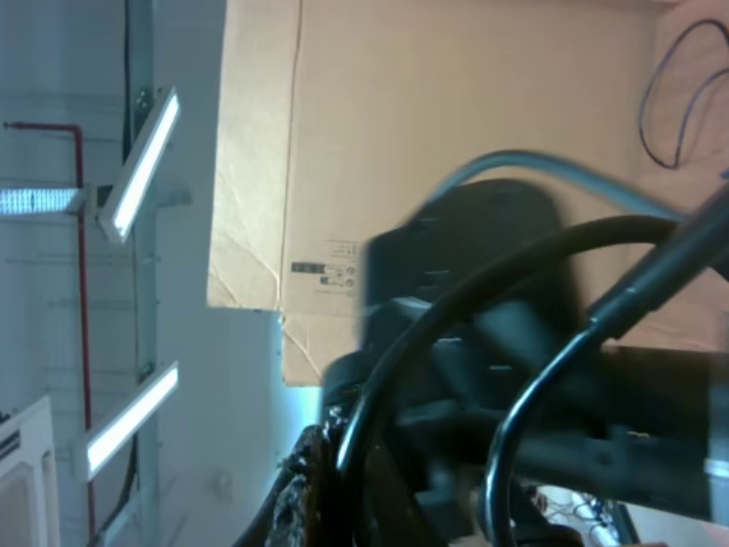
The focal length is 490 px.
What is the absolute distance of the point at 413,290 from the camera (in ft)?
0.511

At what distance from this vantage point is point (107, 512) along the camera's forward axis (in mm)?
3597

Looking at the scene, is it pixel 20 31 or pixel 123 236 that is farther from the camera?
pixel 20 31

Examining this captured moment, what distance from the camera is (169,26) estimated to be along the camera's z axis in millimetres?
3483

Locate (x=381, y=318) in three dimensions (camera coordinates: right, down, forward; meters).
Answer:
(0.005, 0.014, 0.154)

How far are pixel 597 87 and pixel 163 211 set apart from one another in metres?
3.388

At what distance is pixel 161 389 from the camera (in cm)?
347.0

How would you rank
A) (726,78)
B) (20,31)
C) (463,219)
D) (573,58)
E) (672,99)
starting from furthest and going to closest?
1. (20,31)
2. (573,58)
3. (672,99)
4. (726,78)
5. (463,219)

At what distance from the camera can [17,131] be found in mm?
3268

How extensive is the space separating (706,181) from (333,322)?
65.7cm

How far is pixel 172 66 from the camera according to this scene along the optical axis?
353.5cm

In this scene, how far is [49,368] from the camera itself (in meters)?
3.470

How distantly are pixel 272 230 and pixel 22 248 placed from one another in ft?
10.533

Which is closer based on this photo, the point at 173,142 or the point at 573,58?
the point at 573,58

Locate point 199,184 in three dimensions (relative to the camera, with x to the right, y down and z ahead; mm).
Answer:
(-1242, -669, 3677)

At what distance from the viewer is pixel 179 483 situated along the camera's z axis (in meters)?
3.926

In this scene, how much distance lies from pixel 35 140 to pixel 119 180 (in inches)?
36.68

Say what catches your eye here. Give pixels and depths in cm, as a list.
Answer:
- small printed label (325, 271): 96.4 cm
- cardboard sheet (450, 91): 92.0 cm
